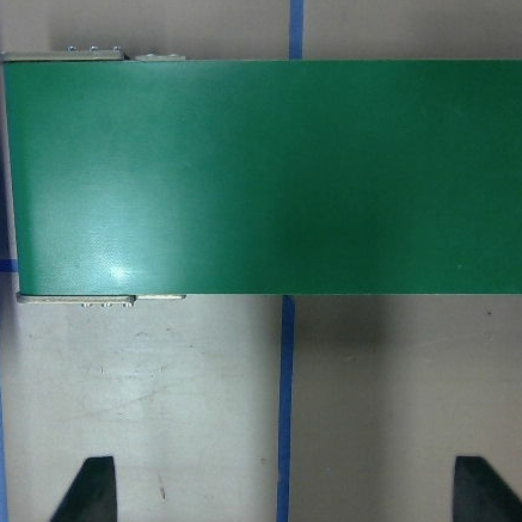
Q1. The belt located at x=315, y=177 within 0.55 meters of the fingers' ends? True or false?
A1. True

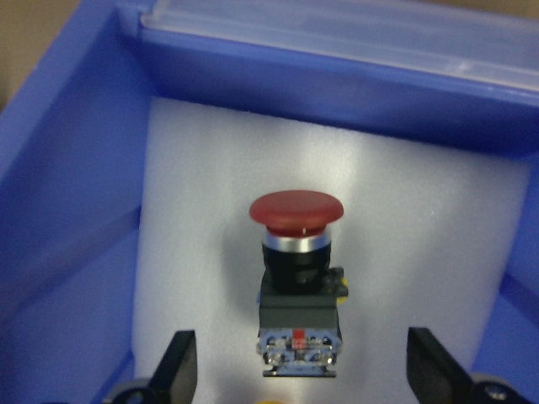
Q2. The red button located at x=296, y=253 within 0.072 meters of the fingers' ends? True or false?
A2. True

